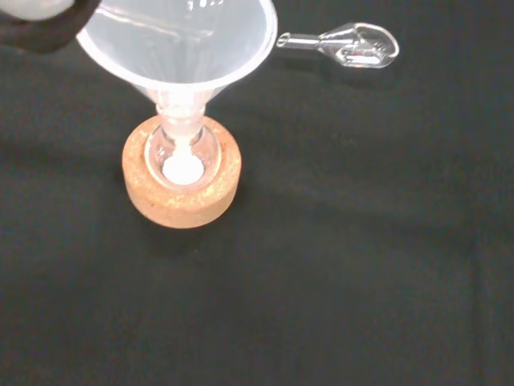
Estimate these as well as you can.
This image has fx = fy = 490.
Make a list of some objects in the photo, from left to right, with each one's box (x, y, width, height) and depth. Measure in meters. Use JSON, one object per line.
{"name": "round-bottom glass flask", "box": [145, 106, 76, 86], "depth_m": 0.311}
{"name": "small pear-shaped glass flask", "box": [276, 23, 124, 46], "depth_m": 0.433}

